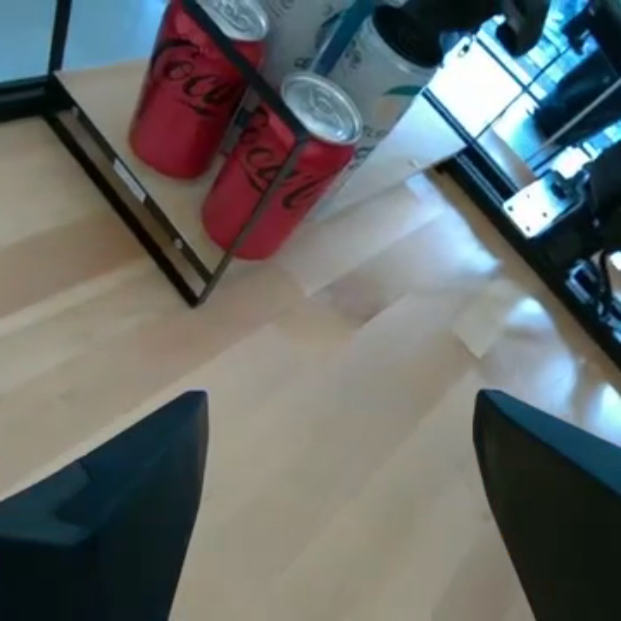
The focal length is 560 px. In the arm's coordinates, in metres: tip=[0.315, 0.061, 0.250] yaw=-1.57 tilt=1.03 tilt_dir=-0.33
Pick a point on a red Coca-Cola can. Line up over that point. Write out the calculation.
Red Coca-Cola can: pixel (323, 109)
Where the gripper would land: (77, 590)
Offset right in the picture ≈ 0.058 m
Offset up in the picture ≈ 0.234 m
Picture right, in the arm's axes = (cos(yaw), sin(yaw)) = (cos(-1.57), sin(-1.57)) = (0.001, -1.000)
Picture up, in the arm's axes = (-sin(yaw), cos(yaw)) = (1.000, 0.001)
Move = offset right · picture right + offset up · picture up = 0.058 · (0.001, -1.000) + 0.234 · (1.000, 0.001) = (0.234, -0.058) m
New position = tip + move = (0.315, 0.061) + (0.234, -0.058) = (0.549, 0.003) m
Length of the move = √(0.234² + (-0.058)²) = 0.241 m
Lined up already (within 0.02 m)? 0.241 ≥ 0.02, so no
